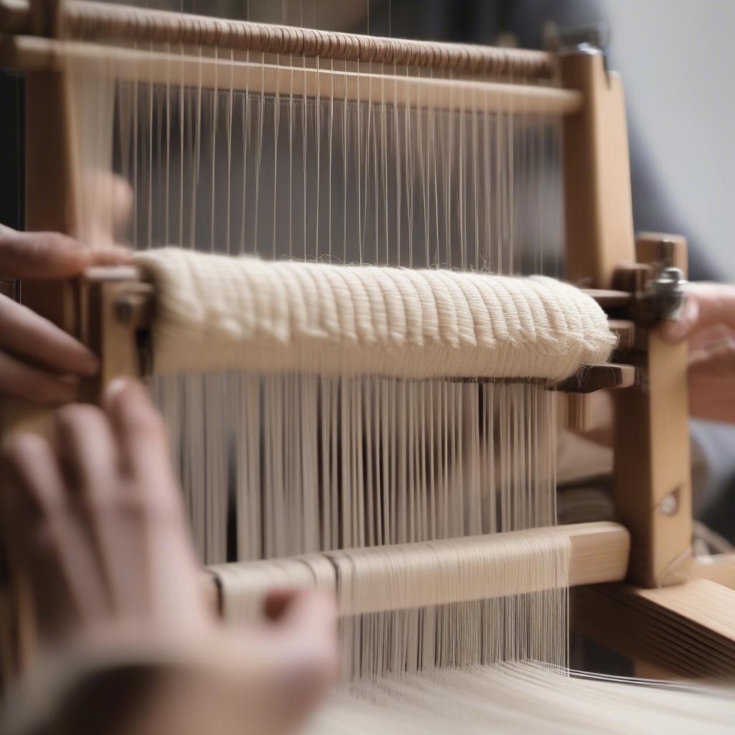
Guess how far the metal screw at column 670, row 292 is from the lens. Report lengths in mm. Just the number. 693
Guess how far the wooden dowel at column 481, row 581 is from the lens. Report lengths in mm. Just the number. 652
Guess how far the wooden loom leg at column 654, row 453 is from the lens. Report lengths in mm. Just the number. 714
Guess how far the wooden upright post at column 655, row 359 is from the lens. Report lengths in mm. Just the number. 712
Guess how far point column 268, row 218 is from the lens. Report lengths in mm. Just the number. 693
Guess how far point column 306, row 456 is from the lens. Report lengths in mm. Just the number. 641
